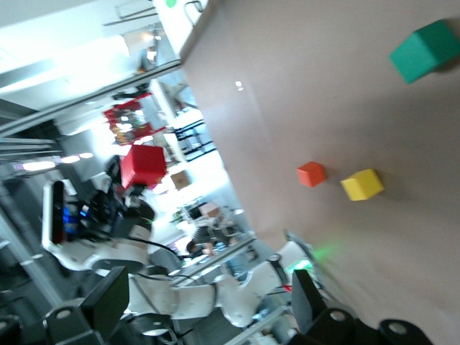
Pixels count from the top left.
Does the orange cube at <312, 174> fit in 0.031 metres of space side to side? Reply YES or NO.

NO.

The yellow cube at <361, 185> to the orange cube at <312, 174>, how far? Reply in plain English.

The vector from the yellow cube at <361, 185> to the orange cube at <312, 174> has a length of 0.184 metres.

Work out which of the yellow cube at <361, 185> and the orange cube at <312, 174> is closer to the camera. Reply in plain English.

Comparing the yellow cube at <361, 185> with the orange cube at <312, 174>, the nearer to the camera is the yellow cube.

